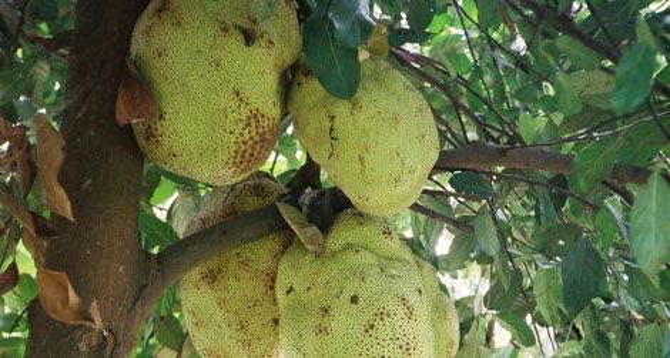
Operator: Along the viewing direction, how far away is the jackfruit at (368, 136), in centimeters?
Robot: 261.9
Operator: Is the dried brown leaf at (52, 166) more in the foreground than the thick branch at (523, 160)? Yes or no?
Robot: Yes.
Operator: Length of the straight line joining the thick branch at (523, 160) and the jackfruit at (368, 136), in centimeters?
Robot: 29.9
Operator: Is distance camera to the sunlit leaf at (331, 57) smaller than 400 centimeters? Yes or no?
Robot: Yes.
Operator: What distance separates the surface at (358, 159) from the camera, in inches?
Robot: 103.3
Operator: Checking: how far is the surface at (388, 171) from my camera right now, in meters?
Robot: 2.624
